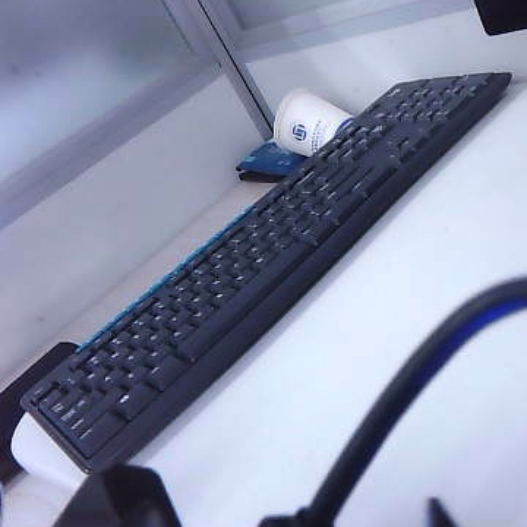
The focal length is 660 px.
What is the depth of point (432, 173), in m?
0.52
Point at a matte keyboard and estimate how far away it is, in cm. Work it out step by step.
Position in the image: (280, 252)
Opposite edges: (57, 441), (498, 74)
Size in pixels = √((498 − 57)² + (441 − 74)²) = 574 px
Real size ≈ 43.8 cm
Depth = focal length × real size ÷ size in pixels = 660 × 43.8 ÷ 574 = 50.4 cm
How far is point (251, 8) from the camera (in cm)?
80.6
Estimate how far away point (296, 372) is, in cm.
38.9
